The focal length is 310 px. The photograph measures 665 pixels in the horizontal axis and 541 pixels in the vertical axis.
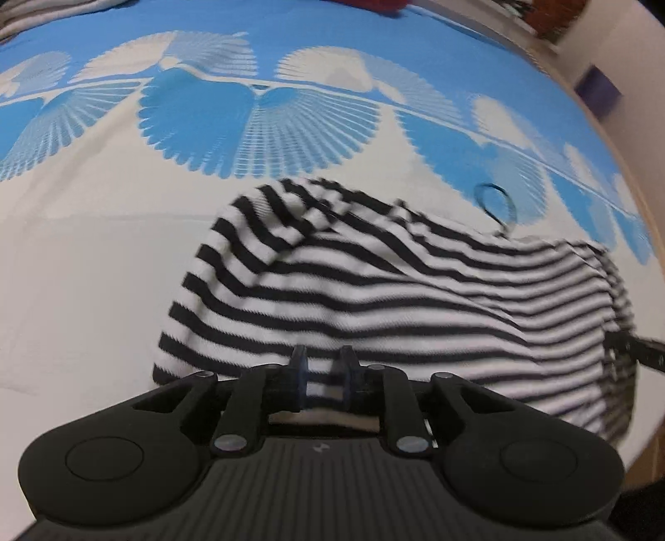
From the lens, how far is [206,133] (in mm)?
245

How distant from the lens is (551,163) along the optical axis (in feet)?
1.38

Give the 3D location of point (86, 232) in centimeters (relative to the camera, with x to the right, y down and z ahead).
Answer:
(-18.2, -3.5, 18.2)

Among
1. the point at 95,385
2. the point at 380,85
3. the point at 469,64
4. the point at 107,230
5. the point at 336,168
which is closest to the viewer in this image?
the point at 95,385

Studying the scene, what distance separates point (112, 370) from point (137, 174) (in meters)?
0.16

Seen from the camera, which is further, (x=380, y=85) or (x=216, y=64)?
(x=380, y=85)

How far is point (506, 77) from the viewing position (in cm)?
55.7

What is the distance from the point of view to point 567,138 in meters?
0.53

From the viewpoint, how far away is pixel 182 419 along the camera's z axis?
64mm

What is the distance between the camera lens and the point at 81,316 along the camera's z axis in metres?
0.16

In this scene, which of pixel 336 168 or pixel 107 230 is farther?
pixel 336 168

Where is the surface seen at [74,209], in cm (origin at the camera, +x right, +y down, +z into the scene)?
(-20.4, -5.5, 18.5)

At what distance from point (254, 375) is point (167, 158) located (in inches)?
8.57

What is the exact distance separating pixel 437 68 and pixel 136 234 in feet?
1.77

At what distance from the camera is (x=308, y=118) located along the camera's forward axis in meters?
0.28

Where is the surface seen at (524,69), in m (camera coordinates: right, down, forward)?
(0.659, -0.683, 0.677)

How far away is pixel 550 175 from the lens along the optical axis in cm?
39.6

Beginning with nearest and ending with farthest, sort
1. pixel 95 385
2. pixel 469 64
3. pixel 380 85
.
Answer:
pixel 95 385 → pixel 380 85 → pixel 469 64

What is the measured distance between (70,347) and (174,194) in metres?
0.14

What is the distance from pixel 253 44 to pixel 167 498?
0.47 metres

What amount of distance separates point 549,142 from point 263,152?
58.1 cm

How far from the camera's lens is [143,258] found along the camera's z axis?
0.620ft

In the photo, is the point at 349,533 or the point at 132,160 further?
the point at 132,160
